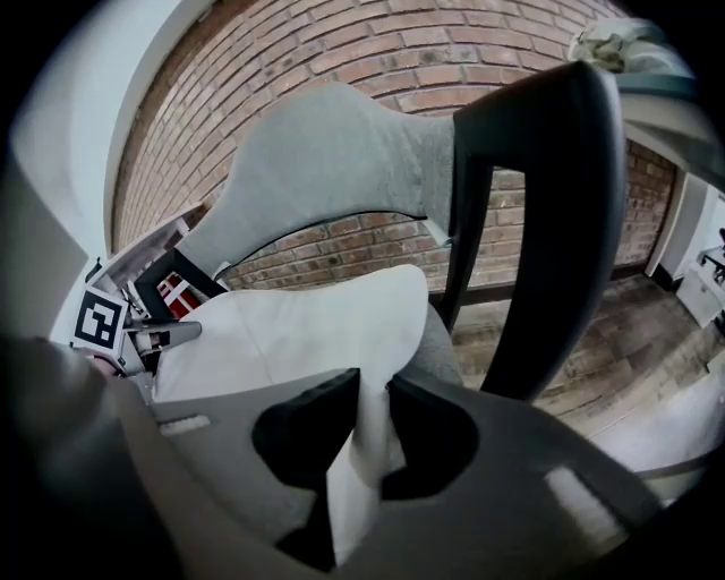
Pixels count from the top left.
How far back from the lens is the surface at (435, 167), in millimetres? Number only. 132
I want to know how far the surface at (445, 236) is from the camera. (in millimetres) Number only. 168
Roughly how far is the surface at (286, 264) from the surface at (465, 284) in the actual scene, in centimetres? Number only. 69.7
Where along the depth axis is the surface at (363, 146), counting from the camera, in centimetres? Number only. 21.5
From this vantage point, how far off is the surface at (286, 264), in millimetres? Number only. 701
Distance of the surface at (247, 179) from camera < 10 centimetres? nope
